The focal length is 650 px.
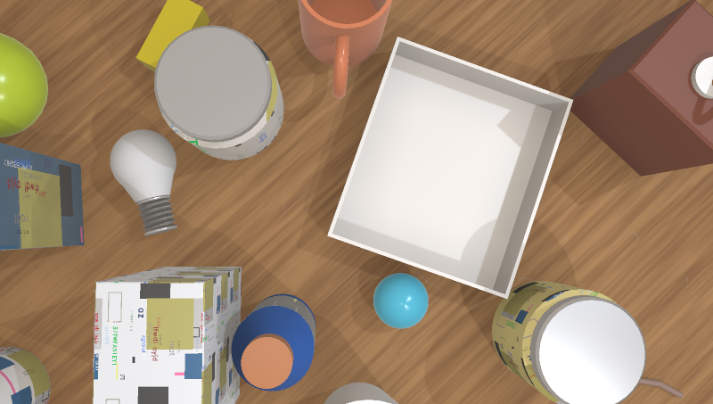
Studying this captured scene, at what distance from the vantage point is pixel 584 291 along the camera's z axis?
44.9cm

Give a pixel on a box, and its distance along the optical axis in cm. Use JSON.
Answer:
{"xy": [167, 341], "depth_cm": 36.1}

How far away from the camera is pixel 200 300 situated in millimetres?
363

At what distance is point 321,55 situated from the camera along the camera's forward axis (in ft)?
1.698

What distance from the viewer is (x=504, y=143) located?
1.760ft

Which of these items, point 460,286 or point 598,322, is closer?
point 598,322

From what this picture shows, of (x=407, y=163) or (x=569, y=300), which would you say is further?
(x=407, y=163)

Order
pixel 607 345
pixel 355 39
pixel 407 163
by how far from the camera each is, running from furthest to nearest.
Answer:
pixel 407 163
pixel 355 39
pixel 607 345

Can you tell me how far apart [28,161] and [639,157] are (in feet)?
1.471

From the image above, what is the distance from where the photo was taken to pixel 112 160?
483 mm

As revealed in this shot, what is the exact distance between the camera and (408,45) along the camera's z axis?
0.500 m

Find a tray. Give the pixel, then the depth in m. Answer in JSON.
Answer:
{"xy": [451, 168], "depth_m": 0.533}

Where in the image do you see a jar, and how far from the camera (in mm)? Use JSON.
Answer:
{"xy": [569, 344], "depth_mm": 427}

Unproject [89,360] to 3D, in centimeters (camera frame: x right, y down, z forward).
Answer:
(-21.1, 12.5, 51.5)

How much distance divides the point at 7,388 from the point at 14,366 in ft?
0.096

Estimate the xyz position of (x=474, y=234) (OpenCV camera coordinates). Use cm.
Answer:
(9.6, 2.7, 53.2)

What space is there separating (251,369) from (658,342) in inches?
13.69

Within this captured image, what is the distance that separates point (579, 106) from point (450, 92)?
4.07 inches

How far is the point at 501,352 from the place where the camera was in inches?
19.96

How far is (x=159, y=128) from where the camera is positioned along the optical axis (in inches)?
20.72
